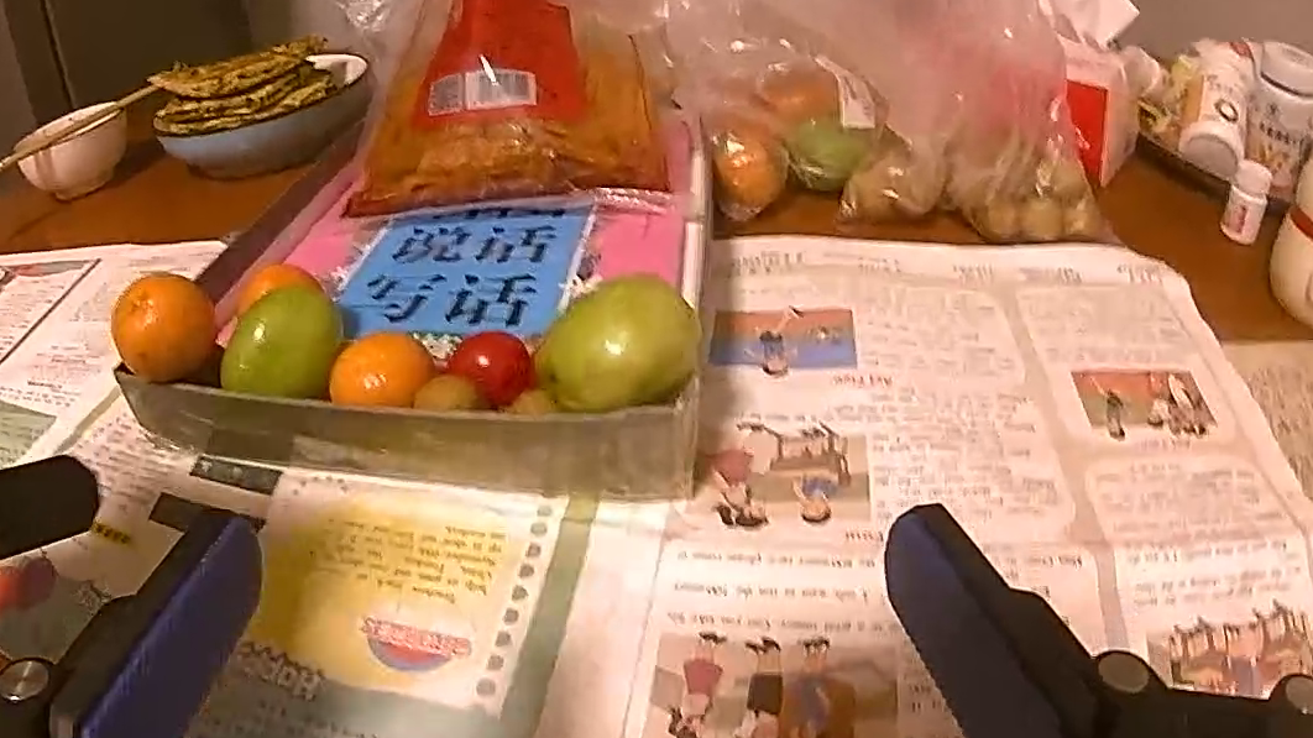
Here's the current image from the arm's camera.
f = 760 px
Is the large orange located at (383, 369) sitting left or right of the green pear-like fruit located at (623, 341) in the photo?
left
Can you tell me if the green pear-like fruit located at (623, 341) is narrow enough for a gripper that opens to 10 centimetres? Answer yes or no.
Yes.
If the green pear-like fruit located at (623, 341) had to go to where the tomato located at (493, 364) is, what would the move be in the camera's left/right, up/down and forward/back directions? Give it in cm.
left 4.2, down 1.1, forward 4.6
